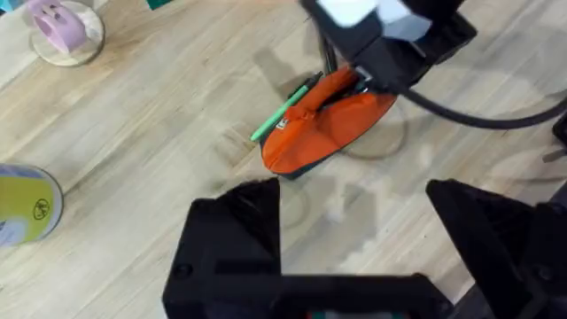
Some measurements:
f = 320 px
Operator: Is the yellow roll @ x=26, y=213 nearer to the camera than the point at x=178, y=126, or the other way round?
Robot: the yellow roll @ x=26, y=213
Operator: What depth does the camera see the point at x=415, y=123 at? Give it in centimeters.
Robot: 48.4 centimeters
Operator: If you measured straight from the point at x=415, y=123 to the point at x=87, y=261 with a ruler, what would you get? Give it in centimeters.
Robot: 50.8 centimeters
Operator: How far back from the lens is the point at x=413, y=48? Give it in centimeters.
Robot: 28.8 centimeters
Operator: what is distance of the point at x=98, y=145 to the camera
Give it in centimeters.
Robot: 46.3 centimeters
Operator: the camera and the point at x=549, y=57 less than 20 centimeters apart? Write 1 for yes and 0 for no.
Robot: 0
